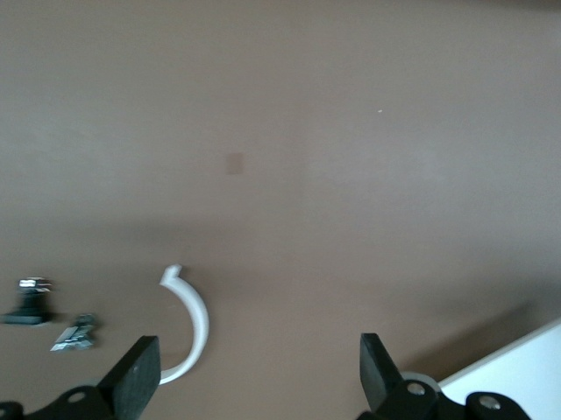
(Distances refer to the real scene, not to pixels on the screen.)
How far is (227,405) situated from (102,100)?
476 mm

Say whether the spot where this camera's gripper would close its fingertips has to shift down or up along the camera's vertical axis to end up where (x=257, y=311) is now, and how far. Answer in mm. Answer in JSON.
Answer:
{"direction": "down", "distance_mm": 79}

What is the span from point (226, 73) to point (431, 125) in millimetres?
295

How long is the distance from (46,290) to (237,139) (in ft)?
1.150

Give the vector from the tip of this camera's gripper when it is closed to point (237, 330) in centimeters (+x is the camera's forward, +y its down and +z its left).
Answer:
(33.0, 10.8, 5.6)

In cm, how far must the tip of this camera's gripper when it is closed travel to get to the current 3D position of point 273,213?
32.4

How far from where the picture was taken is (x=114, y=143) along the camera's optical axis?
0.473 meters

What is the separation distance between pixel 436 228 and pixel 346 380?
25.9cm

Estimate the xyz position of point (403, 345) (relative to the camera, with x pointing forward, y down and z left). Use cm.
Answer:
(49.8, 19.4, -17.7)

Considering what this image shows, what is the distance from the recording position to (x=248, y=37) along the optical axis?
46.4 centimetres

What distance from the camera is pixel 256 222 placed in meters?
0.483

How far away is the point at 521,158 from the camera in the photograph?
1.571ft

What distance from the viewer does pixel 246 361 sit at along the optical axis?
19.59 inches

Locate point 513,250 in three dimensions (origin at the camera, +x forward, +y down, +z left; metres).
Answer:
(0.488, 0.054, -0.334)

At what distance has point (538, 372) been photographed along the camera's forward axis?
0.442 meters

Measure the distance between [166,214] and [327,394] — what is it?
35.3 centimetres

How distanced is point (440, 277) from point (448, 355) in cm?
11.9

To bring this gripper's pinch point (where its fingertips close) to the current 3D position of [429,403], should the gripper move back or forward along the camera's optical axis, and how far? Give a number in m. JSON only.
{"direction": "back", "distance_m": 0.067}

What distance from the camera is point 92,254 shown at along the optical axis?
484 mm

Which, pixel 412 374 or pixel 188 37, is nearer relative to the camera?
pixel 188 37

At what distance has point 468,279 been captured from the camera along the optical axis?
1.612ft

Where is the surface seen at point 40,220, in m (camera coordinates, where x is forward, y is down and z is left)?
(0.480, 0.009, 0.346)

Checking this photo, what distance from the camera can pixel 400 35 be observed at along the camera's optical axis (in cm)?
46.6
